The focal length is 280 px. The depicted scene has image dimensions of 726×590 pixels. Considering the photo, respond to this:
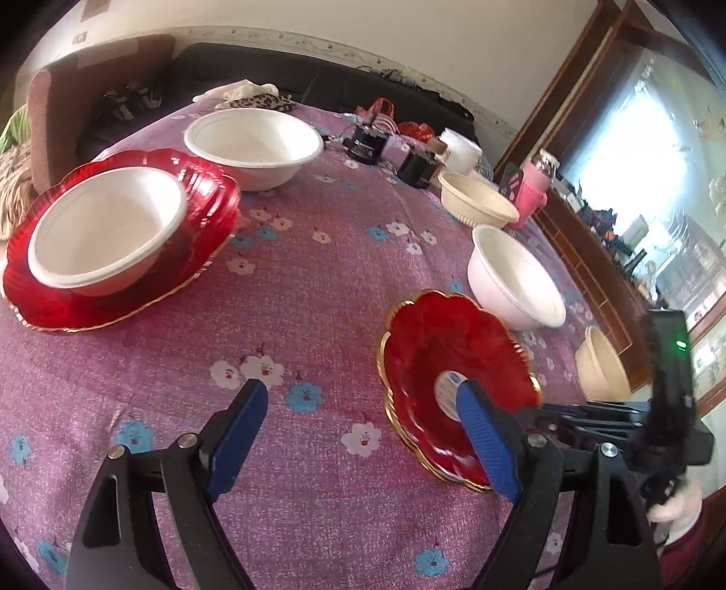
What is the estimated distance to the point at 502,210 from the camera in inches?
16.52

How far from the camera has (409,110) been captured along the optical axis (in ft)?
3.96

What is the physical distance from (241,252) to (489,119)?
1.98m

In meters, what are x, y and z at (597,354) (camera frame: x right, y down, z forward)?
(0.377, 0.077, 0.325)

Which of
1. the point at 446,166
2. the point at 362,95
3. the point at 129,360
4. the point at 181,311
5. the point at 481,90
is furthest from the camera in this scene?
the point at 481,90

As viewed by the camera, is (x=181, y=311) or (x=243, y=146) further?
(x=243, y=146)

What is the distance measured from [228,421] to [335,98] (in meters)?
1.50

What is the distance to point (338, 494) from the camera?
130 mm

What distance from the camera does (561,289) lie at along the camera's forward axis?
0.45 m

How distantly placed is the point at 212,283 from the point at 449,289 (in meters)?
0.23

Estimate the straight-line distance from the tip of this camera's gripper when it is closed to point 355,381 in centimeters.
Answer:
5.3

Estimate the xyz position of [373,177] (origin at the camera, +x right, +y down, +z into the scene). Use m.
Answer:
(0.017, -0.195, 0.392)

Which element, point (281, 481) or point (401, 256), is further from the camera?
point (401, 256)

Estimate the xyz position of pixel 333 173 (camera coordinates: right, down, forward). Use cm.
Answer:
(-4.0, -18.3, 35.4)

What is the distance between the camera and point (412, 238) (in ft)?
1.02

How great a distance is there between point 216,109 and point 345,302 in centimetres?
47.3

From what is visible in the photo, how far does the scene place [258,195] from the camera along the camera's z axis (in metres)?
0.26

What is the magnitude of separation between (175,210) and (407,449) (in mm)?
220

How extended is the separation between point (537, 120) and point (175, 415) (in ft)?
6.50

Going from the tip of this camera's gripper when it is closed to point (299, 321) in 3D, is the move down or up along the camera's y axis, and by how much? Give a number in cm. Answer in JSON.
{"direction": "up", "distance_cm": 2.4}

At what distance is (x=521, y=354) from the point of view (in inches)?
8.40

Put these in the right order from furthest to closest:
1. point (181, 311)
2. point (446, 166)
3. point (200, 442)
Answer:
1. point (446, 166)
2. point (181, 311)
3. point (200, 442)

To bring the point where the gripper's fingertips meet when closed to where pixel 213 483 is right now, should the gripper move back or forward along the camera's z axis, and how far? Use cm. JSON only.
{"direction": "back", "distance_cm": 7.4}

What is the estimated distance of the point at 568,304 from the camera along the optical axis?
1.398 ft

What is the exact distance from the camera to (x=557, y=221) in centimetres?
102.0

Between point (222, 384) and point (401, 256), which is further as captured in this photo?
point (401, 256)

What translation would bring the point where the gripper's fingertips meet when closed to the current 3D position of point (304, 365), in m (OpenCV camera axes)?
(-0.037, 0.003, 0.044)
